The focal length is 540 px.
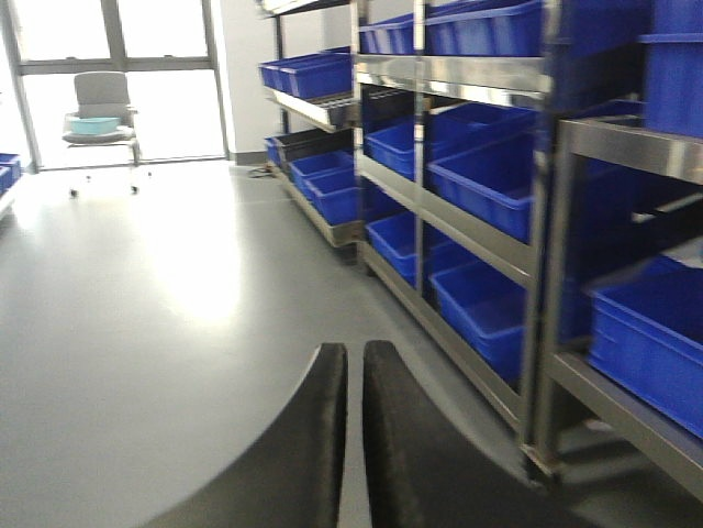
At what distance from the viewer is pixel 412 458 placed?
0.240 feet

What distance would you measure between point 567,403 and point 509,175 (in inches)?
28.83

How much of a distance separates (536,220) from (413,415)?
1.129m

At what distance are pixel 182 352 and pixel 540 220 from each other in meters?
1.366

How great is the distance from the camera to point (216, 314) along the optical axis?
2.229 meters

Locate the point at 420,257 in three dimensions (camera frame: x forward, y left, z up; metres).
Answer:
(1.896, -0.235, -0.036)

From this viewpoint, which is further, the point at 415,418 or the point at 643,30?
the point at 643,30

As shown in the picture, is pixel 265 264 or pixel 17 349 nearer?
pixel 17 349

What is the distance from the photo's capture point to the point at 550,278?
1146 mm

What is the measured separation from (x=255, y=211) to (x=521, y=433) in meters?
2.631

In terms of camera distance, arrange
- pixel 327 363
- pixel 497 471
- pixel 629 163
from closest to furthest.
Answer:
pixel 497 471 < pixel 327 363 < pixel 629 163

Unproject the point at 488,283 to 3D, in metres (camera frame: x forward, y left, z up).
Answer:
(1.816, -0.452, -0.118)

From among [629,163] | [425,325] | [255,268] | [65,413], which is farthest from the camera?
[255,268]

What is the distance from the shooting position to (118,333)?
2105 mm

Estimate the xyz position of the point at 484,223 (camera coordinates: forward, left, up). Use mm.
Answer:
(1422, -345, 63)

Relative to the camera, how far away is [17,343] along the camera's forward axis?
2.056m

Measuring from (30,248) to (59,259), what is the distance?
31.0 cm

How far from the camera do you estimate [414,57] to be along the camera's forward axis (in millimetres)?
1681

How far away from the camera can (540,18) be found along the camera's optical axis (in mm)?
1115

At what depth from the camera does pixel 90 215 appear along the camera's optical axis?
144.52 inches

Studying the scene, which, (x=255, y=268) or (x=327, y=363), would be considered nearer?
(x=327, y=363)

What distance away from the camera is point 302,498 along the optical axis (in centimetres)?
6.3

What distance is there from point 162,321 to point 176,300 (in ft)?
0.644
